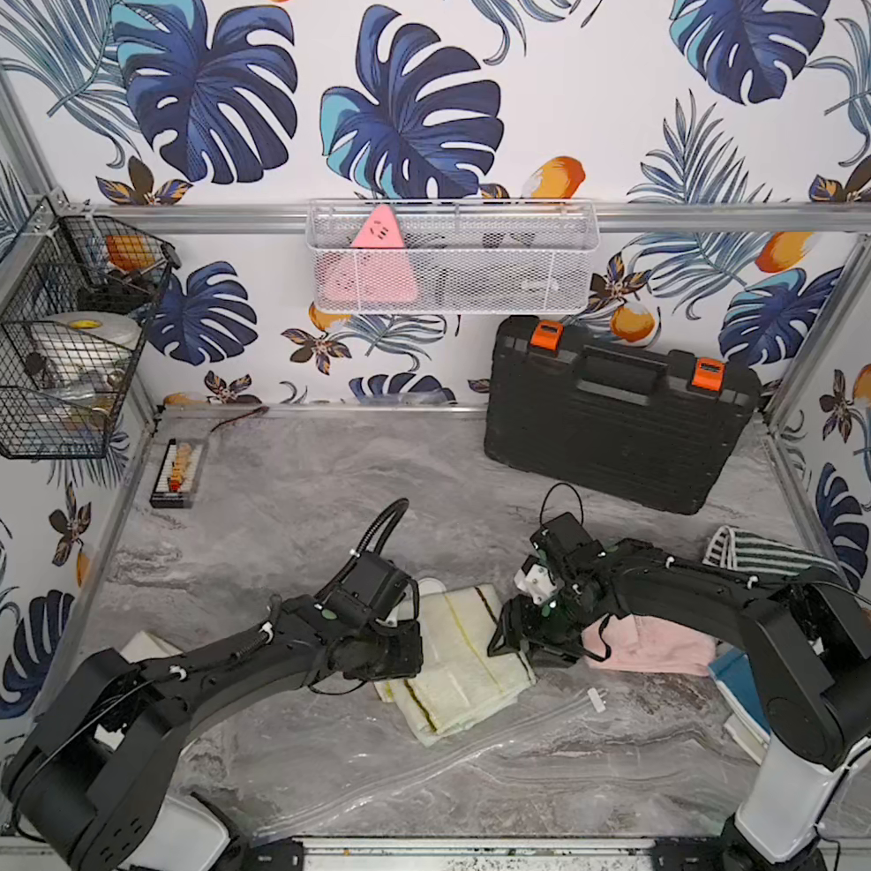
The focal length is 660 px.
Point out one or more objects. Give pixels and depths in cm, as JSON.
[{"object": "pink triangular object", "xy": [376, 271], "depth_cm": 89.9}, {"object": "black plastic tool case", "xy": [556, 404], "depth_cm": 93.8}, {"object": "black wire basket", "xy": [45, 360], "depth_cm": 85.4}]
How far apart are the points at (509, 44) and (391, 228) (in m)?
0.256
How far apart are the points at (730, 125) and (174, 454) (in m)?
0.985
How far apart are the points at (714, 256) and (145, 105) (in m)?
0.834
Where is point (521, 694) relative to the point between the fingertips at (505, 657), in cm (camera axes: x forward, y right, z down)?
-3.4, 1.7, 4.0
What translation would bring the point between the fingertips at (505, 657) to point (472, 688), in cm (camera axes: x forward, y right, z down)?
-4.5, -4.8, 2.9
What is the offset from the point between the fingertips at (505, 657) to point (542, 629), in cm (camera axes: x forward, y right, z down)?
-8.6, 3.6, -5.8
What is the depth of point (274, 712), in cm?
88.4
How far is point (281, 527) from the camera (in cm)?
107.0
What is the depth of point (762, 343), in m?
1.157
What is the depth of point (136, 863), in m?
0.539
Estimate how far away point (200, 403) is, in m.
1.277
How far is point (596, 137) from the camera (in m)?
0.881
